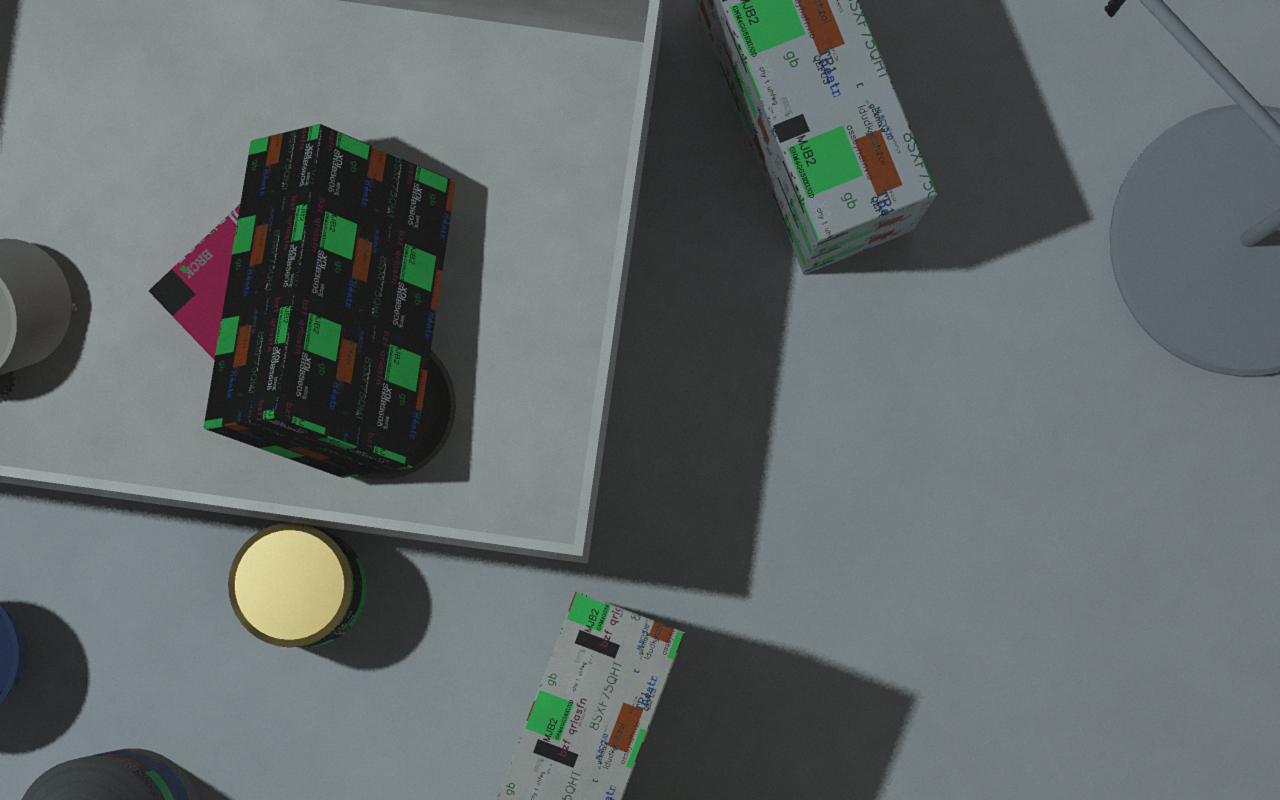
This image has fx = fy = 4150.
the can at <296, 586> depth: 2.20 m
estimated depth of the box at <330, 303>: 2.21 m
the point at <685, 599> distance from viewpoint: 2.32 m
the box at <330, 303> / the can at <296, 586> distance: 0.15 m
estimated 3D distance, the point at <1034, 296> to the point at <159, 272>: 0.49 m
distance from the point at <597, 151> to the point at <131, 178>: 0.26 m
